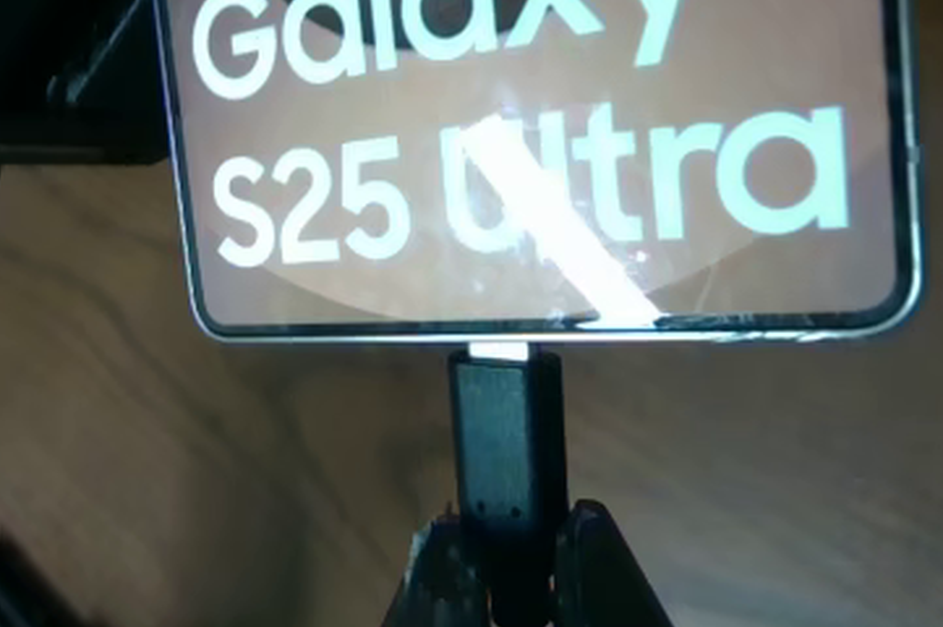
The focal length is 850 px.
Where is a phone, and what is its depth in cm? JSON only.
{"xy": [534, 19], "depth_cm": 7.7}
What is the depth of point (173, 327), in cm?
46.5
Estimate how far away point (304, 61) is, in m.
0.09
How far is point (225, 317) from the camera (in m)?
0.09
